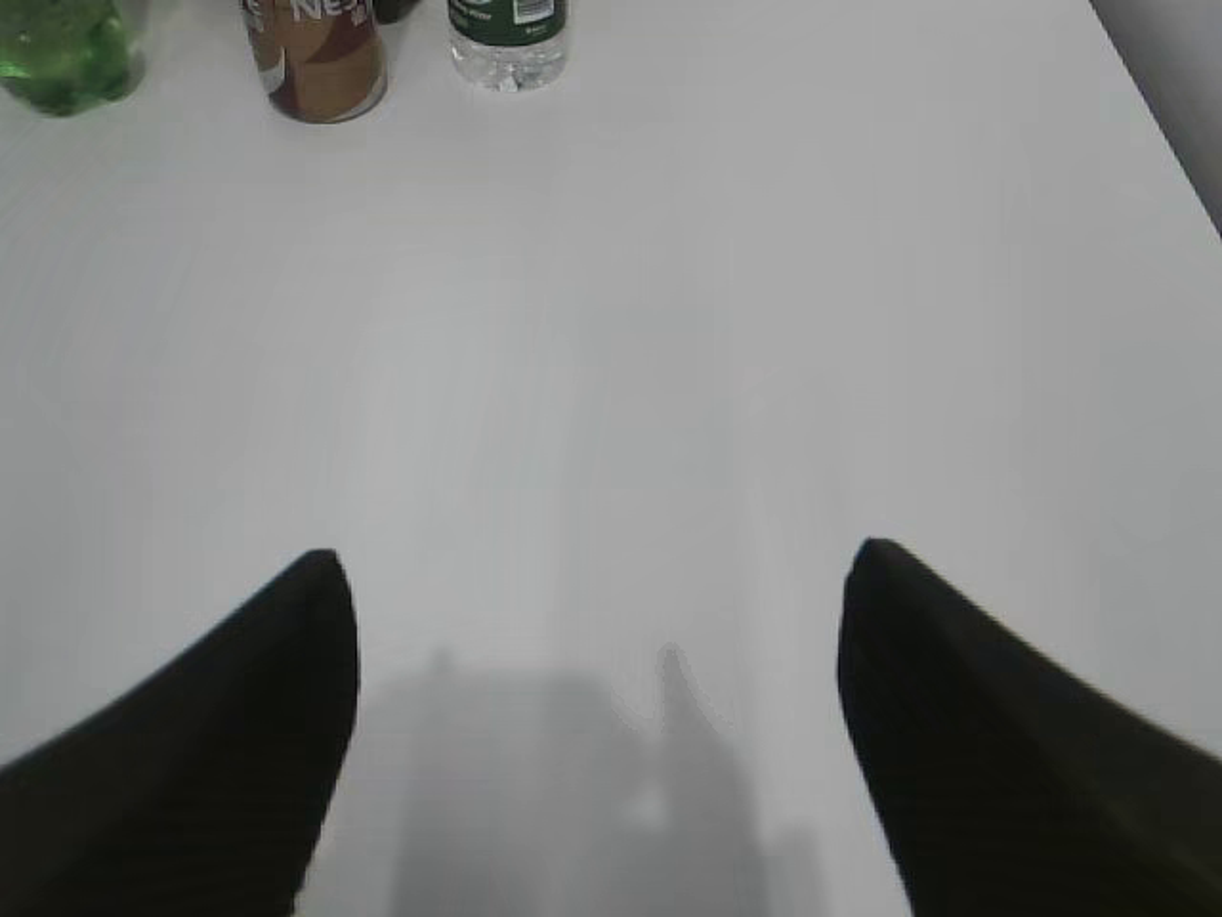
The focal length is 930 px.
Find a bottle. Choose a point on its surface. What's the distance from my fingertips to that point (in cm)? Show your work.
Where the fingertips would meet: at (606, 620), depth ≈ 12.1 cm
Bottle: at (506, 42), depth ≈ 35.4 cm
Ahead = object depth - fingertip depth = 35.4 - 12.1 = 23.3 cm
Right of the fingertips ≈ -4.0 cm
Down from the fingertips ≈ -16.8 cm
Straight-line distance = √(ahead² + right² + down²) = √(23.3² + (-4.0)² + (-16.8)²) = 29.0 cm
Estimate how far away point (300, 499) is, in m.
0.27
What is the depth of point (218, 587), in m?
0.25
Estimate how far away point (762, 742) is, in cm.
22.9
